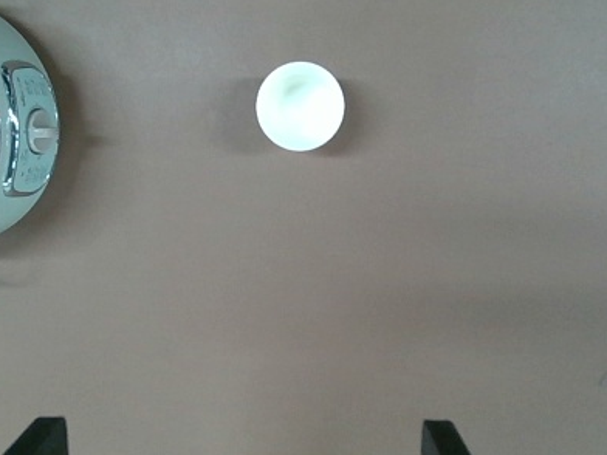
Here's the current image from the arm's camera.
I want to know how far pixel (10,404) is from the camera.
67.1 cm
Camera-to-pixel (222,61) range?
60.1 cm
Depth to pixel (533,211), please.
61.8 cm
